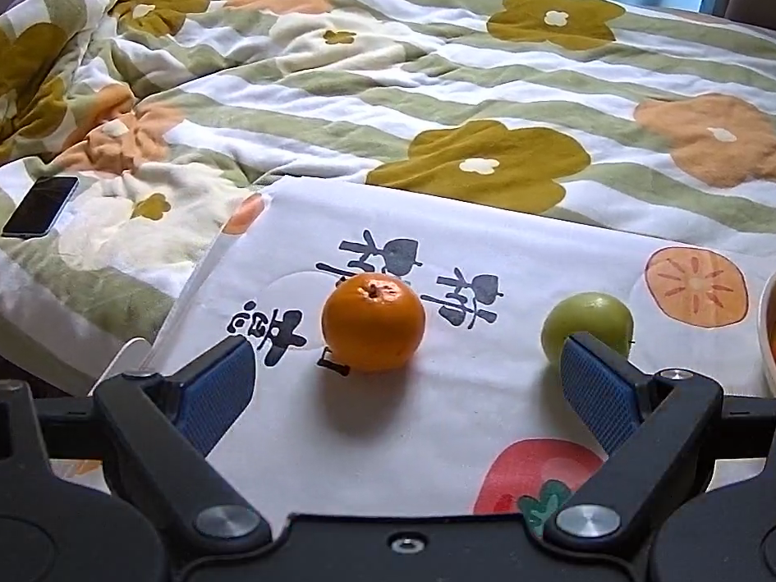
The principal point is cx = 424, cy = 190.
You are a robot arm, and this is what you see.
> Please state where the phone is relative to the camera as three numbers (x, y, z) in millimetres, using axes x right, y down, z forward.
-528, 0, 773
